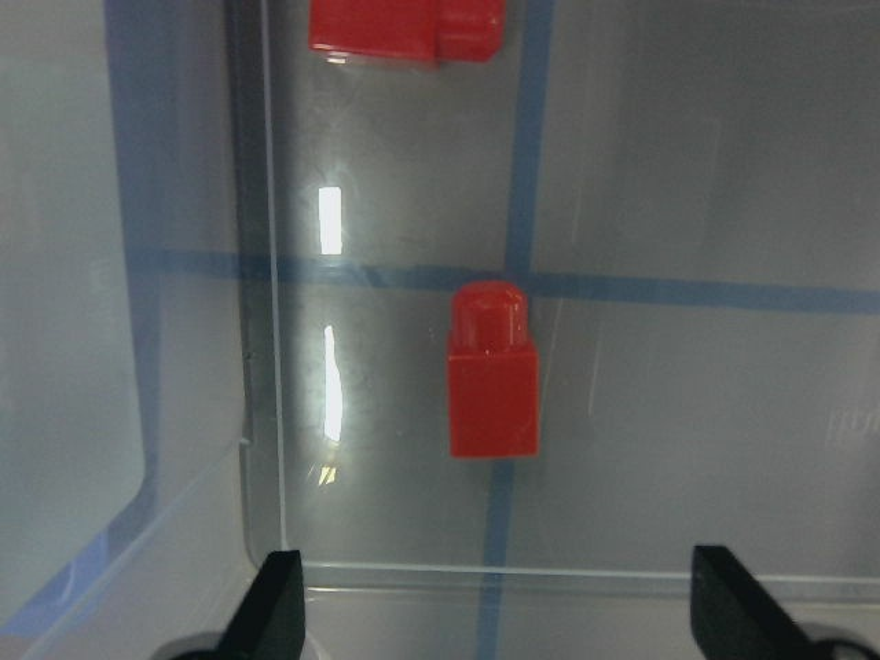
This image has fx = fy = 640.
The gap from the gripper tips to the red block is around 7.5 centimeters.
